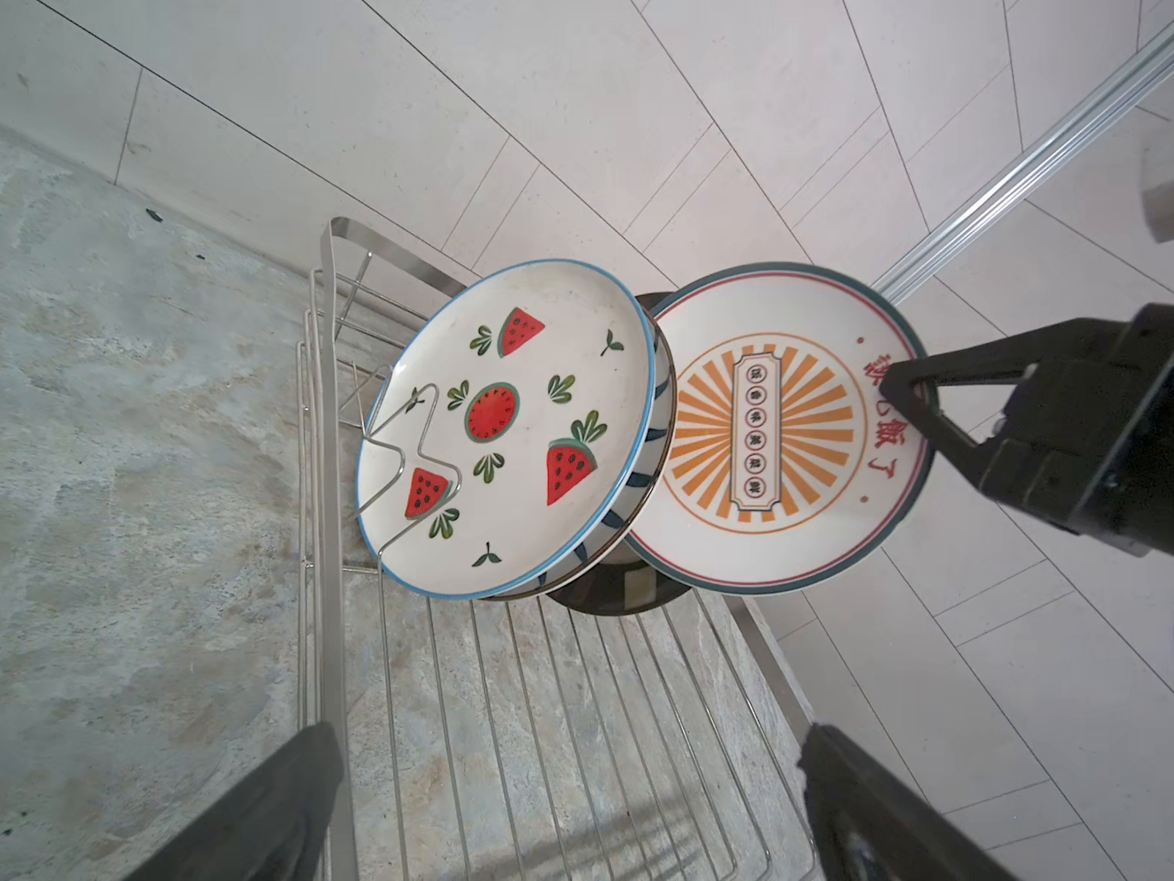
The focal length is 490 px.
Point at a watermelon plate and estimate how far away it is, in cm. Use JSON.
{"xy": [505, 429], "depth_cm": 29.4}
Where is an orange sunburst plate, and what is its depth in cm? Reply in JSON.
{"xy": [763, 436], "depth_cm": 27.4}
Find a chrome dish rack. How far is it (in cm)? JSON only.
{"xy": [497, 724], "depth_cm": 30.4}
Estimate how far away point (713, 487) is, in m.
0.279
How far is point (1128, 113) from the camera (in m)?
0.600
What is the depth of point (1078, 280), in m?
0.600
